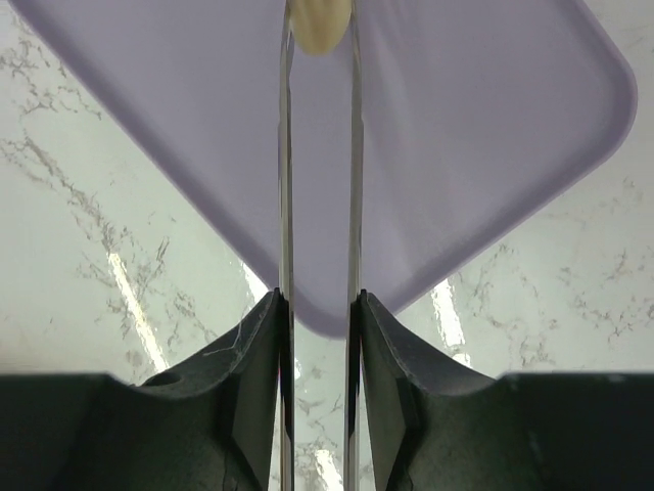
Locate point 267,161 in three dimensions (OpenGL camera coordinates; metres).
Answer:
(-0.034, 0.051, -0.237)

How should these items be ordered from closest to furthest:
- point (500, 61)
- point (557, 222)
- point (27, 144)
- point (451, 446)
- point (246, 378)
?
1. point (451, 446)
2. point (246, 378)
3. point (500, 61)
4. point (557, 222)
5. point (27, 144)

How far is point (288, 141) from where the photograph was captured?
0.758ft

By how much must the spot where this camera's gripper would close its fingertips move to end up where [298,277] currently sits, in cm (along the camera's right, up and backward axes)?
(-1.5, 0.1, -10.3)

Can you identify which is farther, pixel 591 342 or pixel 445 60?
pixel 591 342

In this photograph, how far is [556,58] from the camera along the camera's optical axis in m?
0.204

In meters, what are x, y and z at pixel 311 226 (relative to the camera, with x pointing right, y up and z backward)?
(-0.008, 0.012, -0.244)

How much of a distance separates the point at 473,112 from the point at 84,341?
0.304 meters

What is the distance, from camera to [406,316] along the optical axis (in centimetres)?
25.4

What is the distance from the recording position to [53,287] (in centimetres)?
28.2

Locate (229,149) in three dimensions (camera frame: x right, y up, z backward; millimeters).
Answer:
(-57, 58, -238)

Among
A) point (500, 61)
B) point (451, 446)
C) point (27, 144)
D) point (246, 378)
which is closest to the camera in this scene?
point (451, 446)

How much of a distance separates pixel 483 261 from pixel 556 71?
0.108m

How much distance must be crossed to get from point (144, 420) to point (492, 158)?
221 mm

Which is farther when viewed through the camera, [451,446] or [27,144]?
[27,144]

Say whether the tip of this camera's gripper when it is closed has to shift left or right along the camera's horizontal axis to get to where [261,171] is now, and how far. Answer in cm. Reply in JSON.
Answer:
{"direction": "left", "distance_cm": 3.6}

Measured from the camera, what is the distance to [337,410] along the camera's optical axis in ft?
0.913

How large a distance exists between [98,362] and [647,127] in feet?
1.247

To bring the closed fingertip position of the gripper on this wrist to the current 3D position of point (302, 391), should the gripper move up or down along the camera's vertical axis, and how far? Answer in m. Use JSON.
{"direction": "down", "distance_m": 0.080}

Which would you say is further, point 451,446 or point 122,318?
point 122,318

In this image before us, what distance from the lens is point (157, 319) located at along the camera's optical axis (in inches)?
10.93

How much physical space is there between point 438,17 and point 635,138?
123 millimetres

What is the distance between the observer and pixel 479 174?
223 mm

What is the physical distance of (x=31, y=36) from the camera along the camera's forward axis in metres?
0.239

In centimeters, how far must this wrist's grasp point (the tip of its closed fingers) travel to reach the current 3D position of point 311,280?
10.3

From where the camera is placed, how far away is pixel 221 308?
0.883 ft

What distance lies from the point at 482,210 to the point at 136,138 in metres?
0.211
